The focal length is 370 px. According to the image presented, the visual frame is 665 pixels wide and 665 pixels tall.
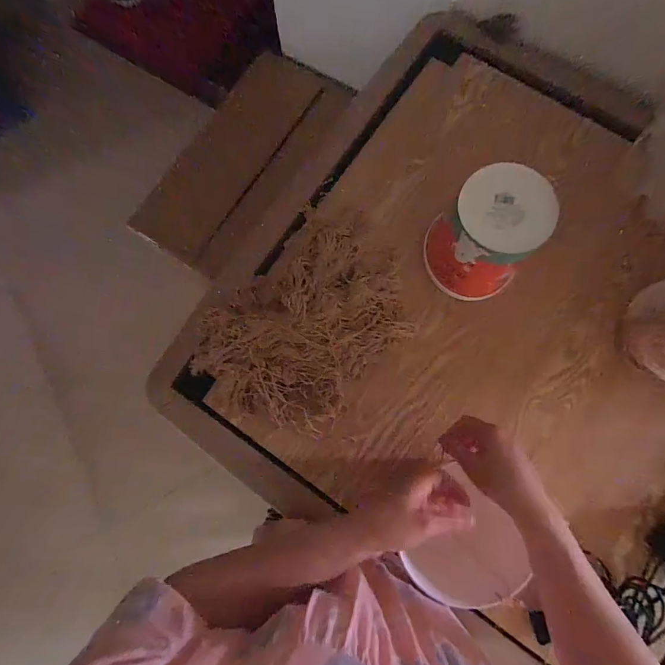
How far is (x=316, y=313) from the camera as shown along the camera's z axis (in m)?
0.55

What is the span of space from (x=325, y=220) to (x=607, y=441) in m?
0.56

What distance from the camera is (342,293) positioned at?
22.43 inches

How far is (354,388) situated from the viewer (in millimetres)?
581

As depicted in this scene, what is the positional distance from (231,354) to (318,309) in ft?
0.49

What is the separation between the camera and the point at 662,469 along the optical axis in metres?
0.55

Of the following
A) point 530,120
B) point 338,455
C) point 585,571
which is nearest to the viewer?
point 585,571

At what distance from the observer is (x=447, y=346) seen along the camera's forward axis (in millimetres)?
611

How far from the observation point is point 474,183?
0.50 meters

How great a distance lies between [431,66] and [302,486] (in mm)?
768

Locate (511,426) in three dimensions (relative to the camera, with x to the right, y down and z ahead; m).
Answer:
(0.275, 0.147, 0.572)

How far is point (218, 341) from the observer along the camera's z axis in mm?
566

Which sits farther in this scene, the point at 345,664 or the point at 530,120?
the point at 530,120

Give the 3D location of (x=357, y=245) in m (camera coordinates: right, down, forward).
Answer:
(0.039, -0.141, 0.612)

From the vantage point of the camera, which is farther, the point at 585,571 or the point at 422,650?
the point at 585,571

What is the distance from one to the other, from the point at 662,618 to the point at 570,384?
318 millimetres

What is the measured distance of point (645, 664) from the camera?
0.30 metres

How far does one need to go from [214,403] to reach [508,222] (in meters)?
0.49

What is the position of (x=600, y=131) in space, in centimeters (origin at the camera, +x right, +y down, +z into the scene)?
(46.9, -35.3, 67.6)

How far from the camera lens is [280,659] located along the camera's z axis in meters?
0.24

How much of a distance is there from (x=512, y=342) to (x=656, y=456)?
26.1cm

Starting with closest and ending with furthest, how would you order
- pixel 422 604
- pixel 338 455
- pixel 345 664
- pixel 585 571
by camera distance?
pixel 345 664
pixel 585 571
pixel 422 604
pixel 338 455
